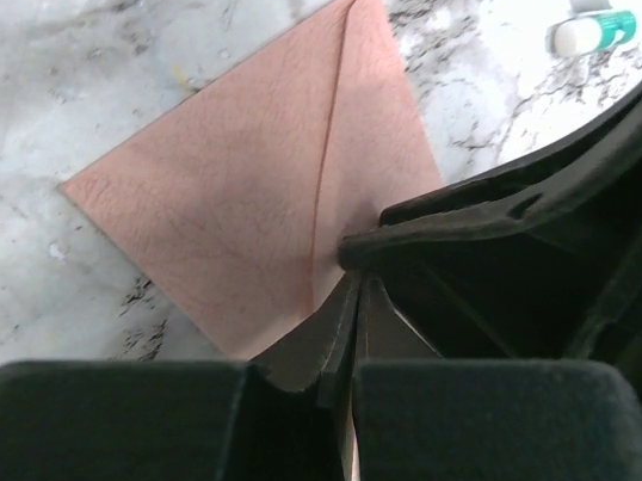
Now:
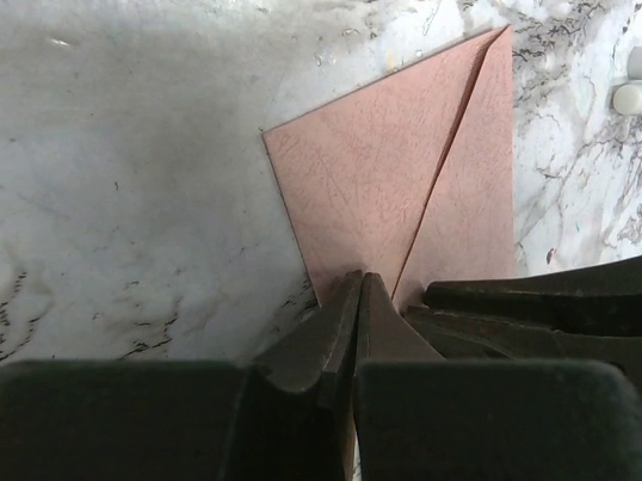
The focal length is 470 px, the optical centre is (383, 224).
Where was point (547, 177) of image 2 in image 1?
[471, 148]
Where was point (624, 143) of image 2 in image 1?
[585, 86]
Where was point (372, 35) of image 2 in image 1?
[140, 48]
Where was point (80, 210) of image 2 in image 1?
out of view
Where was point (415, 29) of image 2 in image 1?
[209, 26]
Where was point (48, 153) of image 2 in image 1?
out of view
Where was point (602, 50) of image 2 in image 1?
out of view
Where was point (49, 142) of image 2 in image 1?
out of view
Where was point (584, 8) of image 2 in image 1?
out of view
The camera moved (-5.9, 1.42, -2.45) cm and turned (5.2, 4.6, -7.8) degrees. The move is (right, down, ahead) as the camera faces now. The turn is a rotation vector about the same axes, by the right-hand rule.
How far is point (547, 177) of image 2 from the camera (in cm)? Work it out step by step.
Same point in image 1: (471, 148)
Lens distortion: small
Without the rotation = (471, 148) rotated by (-5.2, -4.6, 7.8) degrees = (438, 202)
Shift in x = 438 - 547 = -109 px
Pixels from centre = 438 - 383 = 55 px
Depth = (focal length × move right - pixels from centre × move ahead) / shift = (470 × (-5.9) - 55 × (-2.45)) / (-109) = (-2773 - (-134.75)) / (-109) = -2638.25 / (-109) = 24.2 cm
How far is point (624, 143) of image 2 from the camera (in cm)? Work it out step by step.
Same point in image 1: (585, 86)
Lens distortion: small
Without the rotation = (585, 86) rotated by (-5.2, -4.6, 7.8) degrees = (551, 159)
Shift in x = 551 - 624 = -73 px
Pixels from centre = 551 - 383 = 168 px
Depth = (focal length × move right - pixels from centre × move ahead) / shift = (470 × (-5.9) - 168 × (-2.45)) / (-73) = (-2773 - (-411.6)) / (-73) = -2361.4 / (-73) = 32.3 cm
